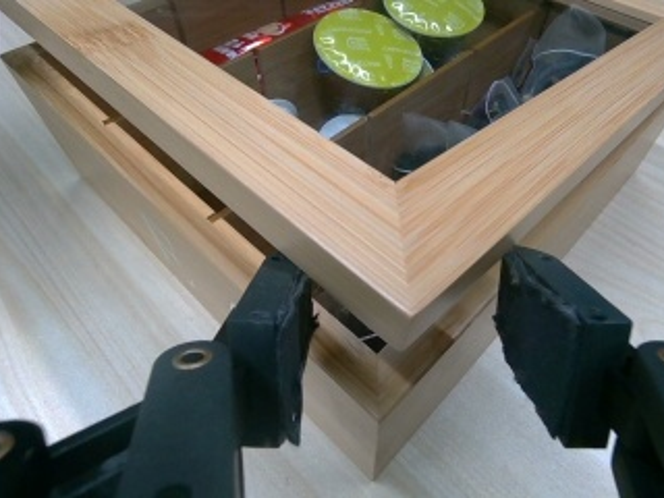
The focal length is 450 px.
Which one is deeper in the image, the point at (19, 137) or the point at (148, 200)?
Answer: the point at (19, 137)
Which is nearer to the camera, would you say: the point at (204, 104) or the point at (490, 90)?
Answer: the point at (204, 104)
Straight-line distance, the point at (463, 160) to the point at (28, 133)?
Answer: 300 mm
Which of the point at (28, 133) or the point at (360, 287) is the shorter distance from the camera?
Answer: the point at (360, 287)
